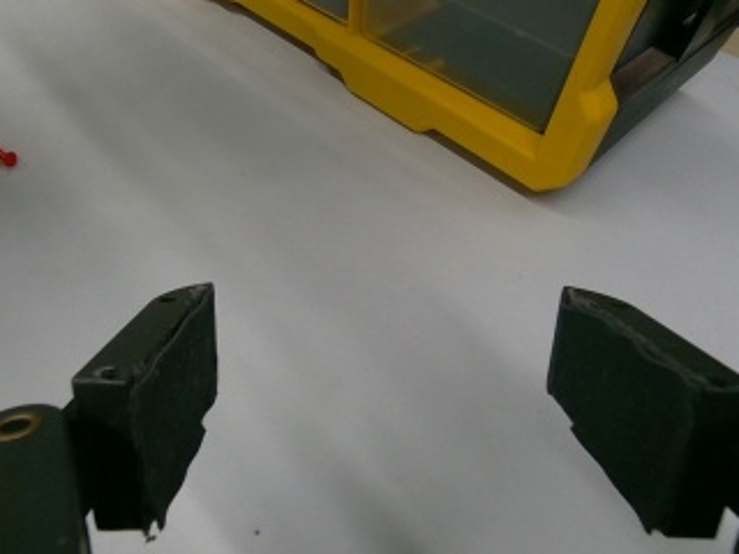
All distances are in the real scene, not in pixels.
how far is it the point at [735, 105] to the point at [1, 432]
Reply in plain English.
The distance is about 35.6 cm.
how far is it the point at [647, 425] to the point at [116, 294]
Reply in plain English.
The distance is about 17.8 cm.
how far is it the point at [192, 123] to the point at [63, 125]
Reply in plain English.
The distance is about 6.7 cm.
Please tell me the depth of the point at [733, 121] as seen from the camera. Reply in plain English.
It's about 28.0 cm away.
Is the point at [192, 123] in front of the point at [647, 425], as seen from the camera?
No
